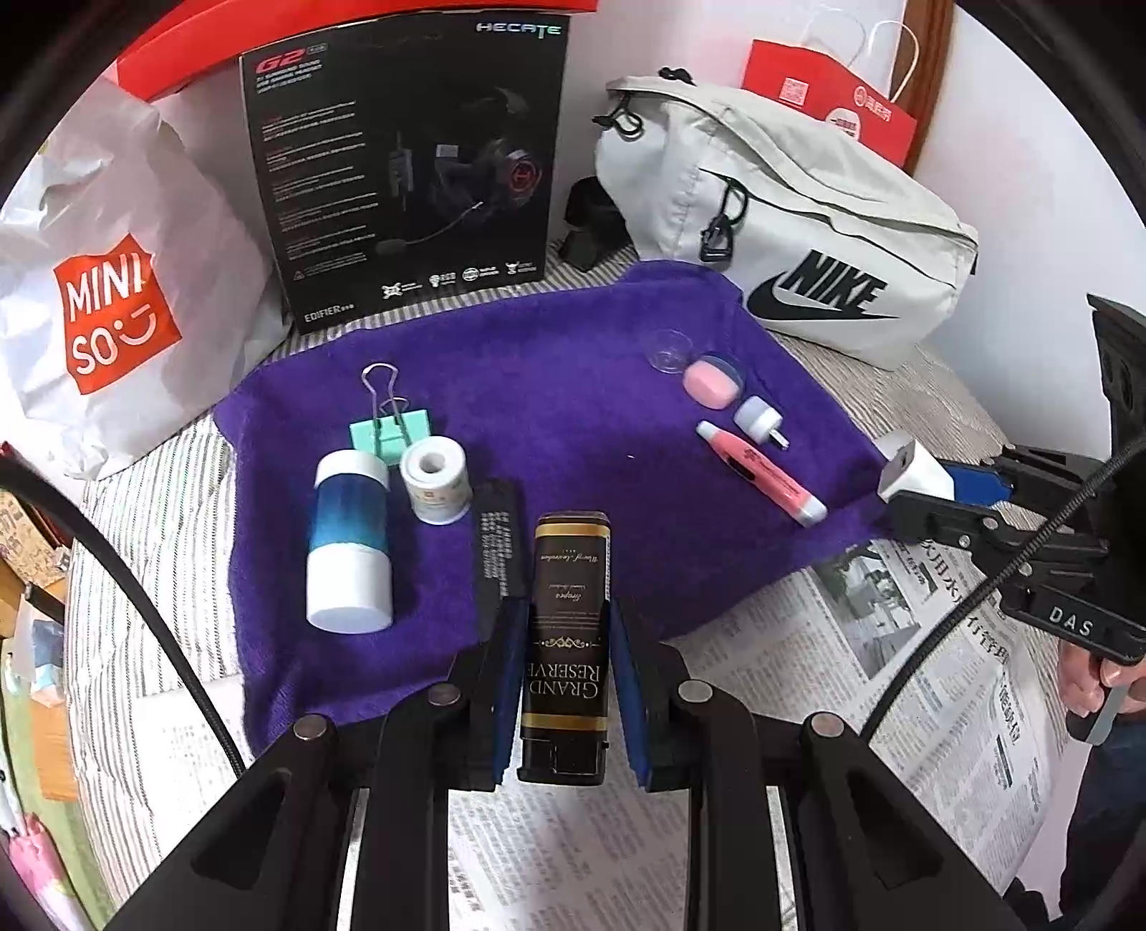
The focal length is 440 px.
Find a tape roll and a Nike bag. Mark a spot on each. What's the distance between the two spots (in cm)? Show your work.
Tape roll: pixel (435, 482), depth ≈ 18.1 cm
Nike bag: pixel (788, 237), depth ≈ 25.2 cm
Difference in the image plane ≈ 28.7 cm
Depth difference = 25.2 - 18.1 = 7.1 cm
Total distance = sqrt(difference in the image plane^2 + depth difference^2) = sqrt(28.7^2 + 7.1^2) = 29.6 cm
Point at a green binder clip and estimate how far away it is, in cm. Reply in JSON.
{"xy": [391, 430], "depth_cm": 21.1}
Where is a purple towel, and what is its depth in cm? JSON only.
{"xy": [545, 387], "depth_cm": 25.9}
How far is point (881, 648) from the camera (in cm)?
18.5
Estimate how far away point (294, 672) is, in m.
0.131
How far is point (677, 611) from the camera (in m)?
0.164
